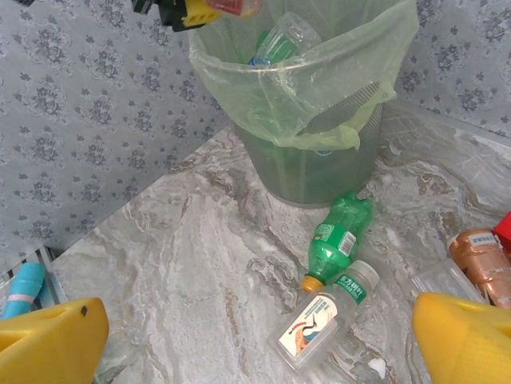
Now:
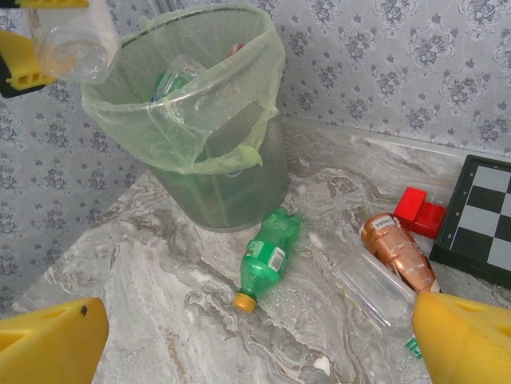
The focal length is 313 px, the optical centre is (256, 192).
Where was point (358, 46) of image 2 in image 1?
[501, 25]
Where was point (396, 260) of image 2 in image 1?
[489, 284]
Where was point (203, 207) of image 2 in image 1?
[282, 179]
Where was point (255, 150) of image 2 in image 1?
[356, 133]
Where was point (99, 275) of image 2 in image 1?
[170, 221]
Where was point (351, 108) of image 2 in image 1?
[465, 98]
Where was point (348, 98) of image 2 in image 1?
[465, 85]
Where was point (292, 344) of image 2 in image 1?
[349, 337]
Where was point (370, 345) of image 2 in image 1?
hidden
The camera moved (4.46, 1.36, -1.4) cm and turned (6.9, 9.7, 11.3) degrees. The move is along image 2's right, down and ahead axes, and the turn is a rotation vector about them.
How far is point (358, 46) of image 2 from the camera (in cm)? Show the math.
Match in image 1: (501, 25)
Lens distortion: small
With the camera's turn undone = (501, 25) rotated by (-6.9, -9.7, -11.3) degrees = (387, 51)
Parallax in x = 387 - 358 = 29 px
Pixels from centre = 387 - 256 = 131 px
Depth = (focal length · move right - pixels from centre · move ahead) / parallax = (313 · 4.46 - 131 · (-1.4)) / 29 = (1395.98 - (-183.4)) / 29 = 1579.38 / 29 = 54.5 cm
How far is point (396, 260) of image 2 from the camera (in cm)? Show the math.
Match in image 1: (489, 284)
Lens distortion: small
With the camera's turn undone = (489, 284) rotated by (-6.9, -9.7, -11.3) degrees = (437, 274)
Parallax in x = 437 - 396 = 41 px
Pixels from centre = 437 - 256 = 181 px
Depth = (focal length · move right - pixels from centre · move ahead) / parallax = (313 · 4.46 - 181 · (-1.4)) / 41 = (1395.98 - (-253.4)) / 41 = 1649.38 / 41 = 40.2 cm
